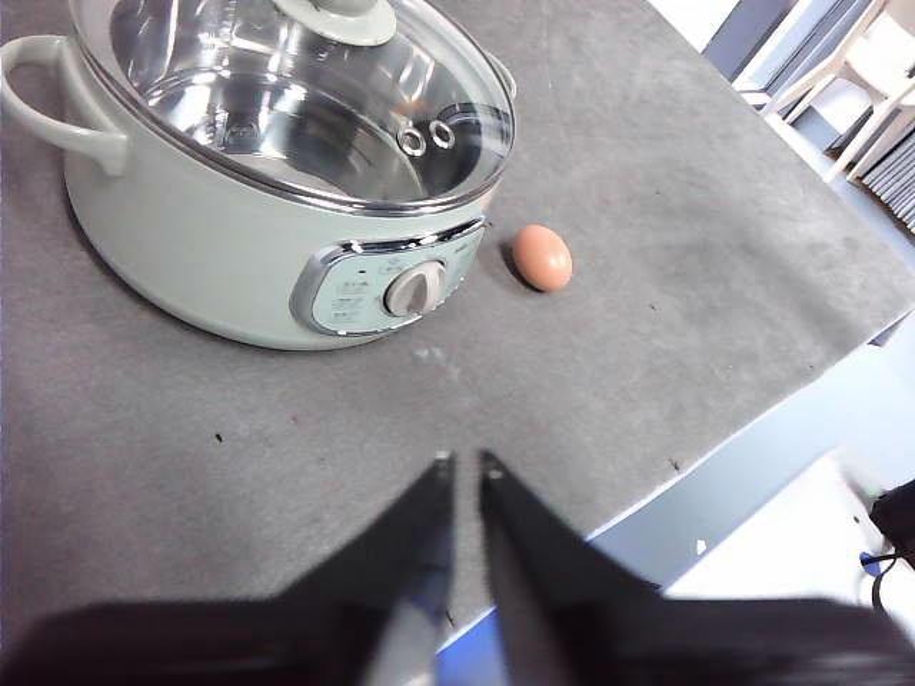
Up or down, and how much, to bring the fingers in line with the pot side handle at pixel x=46, y=50 in the wrist camera picture? Measure in inches. Digits only. Use signs: + is down. -3.7
What side-to-side motion aligns the claw with the knob at pixel x=415, y=293? Measure in inches. Digits only. Count right as positive. -1.1
Figure out whether the egg lies left or right of the hand. right
To grab the pot side handle at pixel x=46, y=50, do I steer left or right? left
Forward distance along the gripper's axis, fingertips to the knob at pixel x=415, y=293? Measure in inches. Digits only. 8.9
How far forward is the egg, measured from the fingertips along where the gripper points? Measure in inches. Digits only. 15.5
Robot self-check: advance 20 inches in gripper direction; still short of the pot side handle at pixel x=46, y=50? No
